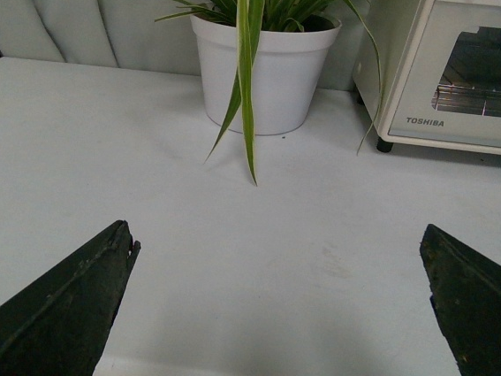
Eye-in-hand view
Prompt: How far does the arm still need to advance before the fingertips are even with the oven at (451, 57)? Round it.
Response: Approximately 27 cm.

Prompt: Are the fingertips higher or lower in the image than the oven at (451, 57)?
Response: The fingertips are lower in the image.

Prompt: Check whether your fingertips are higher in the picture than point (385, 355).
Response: Yes.

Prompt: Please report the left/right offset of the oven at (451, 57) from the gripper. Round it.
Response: My estimate is 20 cm to the right.

